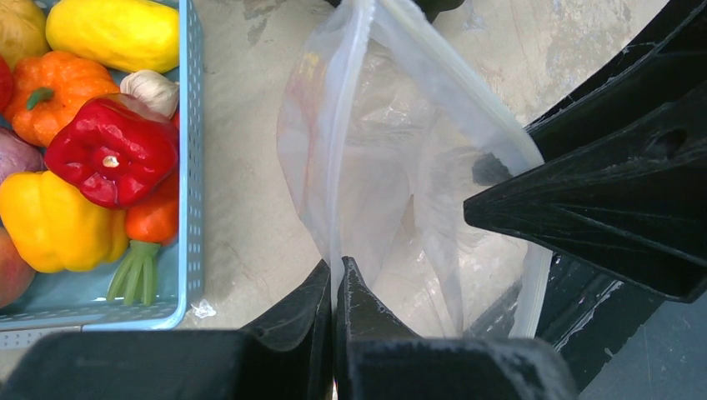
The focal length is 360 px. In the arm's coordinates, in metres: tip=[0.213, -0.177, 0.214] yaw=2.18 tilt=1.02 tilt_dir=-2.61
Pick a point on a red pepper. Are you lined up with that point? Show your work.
Red pepper: pixel (112, 150)
Where the gripper would land if lowered vertically: (322, 264)
Gap right in the image ≈ -0.144 m
Gap up in the image ≈ 0.072 m
Image right, in the arm's axes = (cos(yaw), sin(yaw)) = (cos(2.18), sin(2.18)) = (-0.572, 0.820)
Image up, in the arm's axes = (-sin(yaw), cos(yaw)) = (-0.820, -0.572)
Move = gap right × image right + gap up × image up = -0.144 × (-0.572, 0.820) + 0.072 × (-0.820, -0.572) = (0.023, -0.159) m
Goal = tip + move = (0.213, -0.177) + (0.023, -0.159) = (0.236, -0.336) m
Distance to move = √(0.023² + (-0.159)²) = 0.161 m
Lined up (within 0.02 m)? 0.161 ≥ 0.02, so no
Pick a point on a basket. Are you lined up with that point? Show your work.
Basket: pixel (190, 167)
Where the gripper would land if lowered vertically: (322, 264)
Gap right in the image ≈ -0.109 m
Gap up in the image ≈ 0.075 m
Image right, in the arm's axes = (cos(yaw), sin(yaw)) = (cos(2.18), sin(2.18)) = (-0.572, 0.820)
Image up, in the arm's axes = (-sin(yaw), cos(yaw)) = (-0.820, -0.572)
Move = gap right × image right + gap up × image up = -0.109 × (-0.572, 0.820) + 0.075 × (-0.820, -0.572) = (0.001, -0.132) m
Goal = tip + move = (0.213, -0.177) + (0.001, -0.132) = (0.214, -0.309) m
Distance to move = √(0.001² + (-0.132)²) = 0.132 m
Lined up (within 0.02 m)? 0.132 ≥ 0.02, so no
